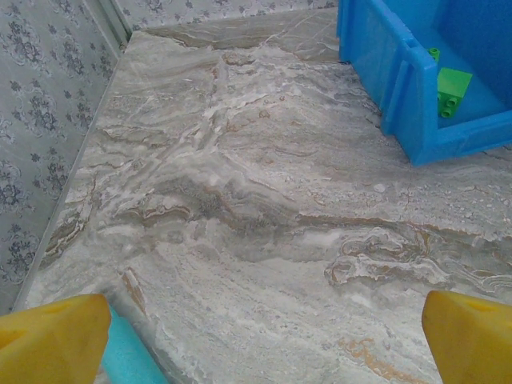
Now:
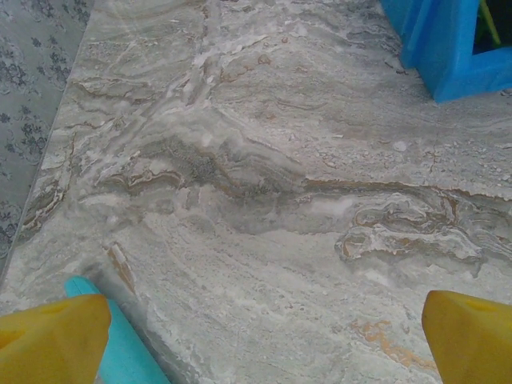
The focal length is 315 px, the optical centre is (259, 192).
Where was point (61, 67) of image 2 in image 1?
[85, 115]
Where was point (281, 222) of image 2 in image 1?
[277, 251]
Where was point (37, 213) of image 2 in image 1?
[58, 241]
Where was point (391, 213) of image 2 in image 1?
[373, 244]
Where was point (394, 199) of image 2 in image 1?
[374, 232]
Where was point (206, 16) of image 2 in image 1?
[215, 77]
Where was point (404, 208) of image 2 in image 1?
[383, 240]
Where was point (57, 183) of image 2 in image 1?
[78, 215]
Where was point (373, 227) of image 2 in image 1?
[357, 256]
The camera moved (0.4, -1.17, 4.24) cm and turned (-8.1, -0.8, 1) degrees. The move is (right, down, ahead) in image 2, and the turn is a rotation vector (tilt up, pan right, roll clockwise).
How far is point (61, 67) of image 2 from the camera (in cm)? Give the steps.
Same point in image 1: (85, 115)
Lens distortion: small
With the camera's turn undone = (85, 115) rotated by (8.1, 0.8, -1) degrees = (81, 70)
Disparity in x = 81 - 61 = 20 px
Pixels from centre = 81 - 259 = -178 px
Depth = (focal length × move right - pixels from centre × move ahead) / disparity = (315 × 0.4 - (-178) × 4.24) / 20 = (126 - (-754.72)) / 20 = 880.72 / 20 = 44.0 cm
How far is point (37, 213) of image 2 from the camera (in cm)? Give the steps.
Same point in image 1: (58, 241)
Lens distortion: small
With the camera's turn undone = (58, 241) rotated by (8.1, 0.8, -1) degrees = (67, 199)
Disparity in x = 67 - 37 = 30 px
Pixels from centre = 67 - 259 = -192 px
Depth = (focal length × move right - pixels from centre × move ahead) / disparity = (315 × 0.4 - (-192) × 4.24) / 30 = (126 - (-814.08)) / 30 = 940.08 / 30 = 31.3 cm
